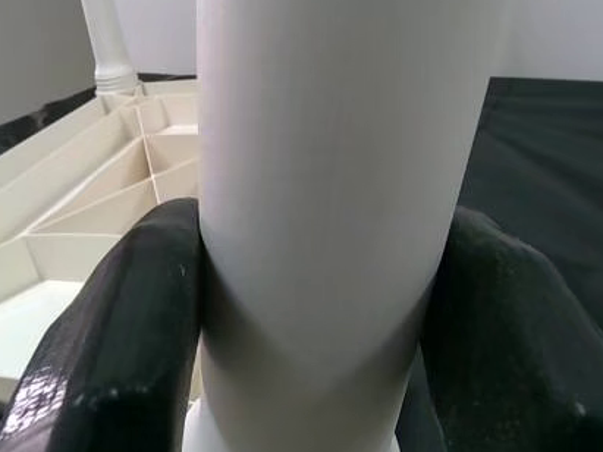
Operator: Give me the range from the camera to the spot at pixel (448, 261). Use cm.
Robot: 7.9 centimeters
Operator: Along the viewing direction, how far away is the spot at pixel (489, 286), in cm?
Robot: 7.0 centimeters
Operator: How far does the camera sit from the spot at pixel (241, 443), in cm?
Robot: 8.8 centimeters
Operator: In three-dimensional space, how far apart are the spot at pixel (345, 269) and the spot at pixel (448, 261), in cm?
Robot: 1.7 centimeters
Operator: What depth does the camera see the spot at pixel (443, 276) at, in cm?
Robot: 8.1 centimeters
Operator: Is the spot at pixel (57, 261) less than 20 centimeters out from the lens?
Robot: no
